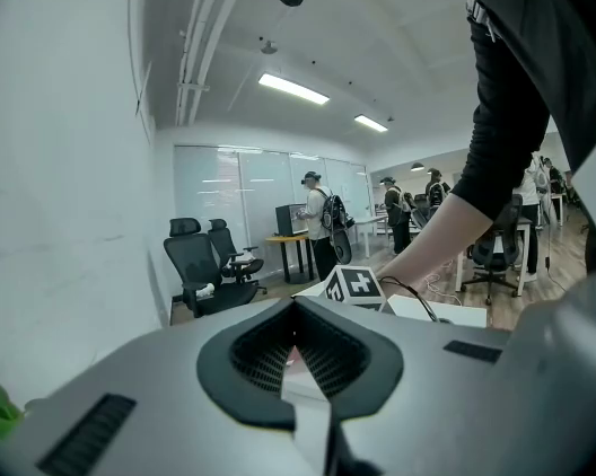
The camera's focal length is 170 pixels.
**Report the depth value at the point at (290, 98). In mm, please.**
Estimated at 2753 millimetres.

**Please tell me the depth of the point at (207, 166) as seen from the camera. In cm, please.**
I'd estimate 230.6 centimetres.

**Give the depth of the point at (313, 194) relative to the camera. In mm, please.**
Somewhere near 2112 millimetres.

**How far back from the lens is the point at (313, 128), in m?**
The depth is 3.614 metres.

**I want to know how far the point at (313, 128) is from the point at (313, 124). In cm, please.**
~10.4 centimetres

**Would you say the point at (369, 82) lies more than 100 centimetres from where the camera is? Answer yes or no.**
Yes

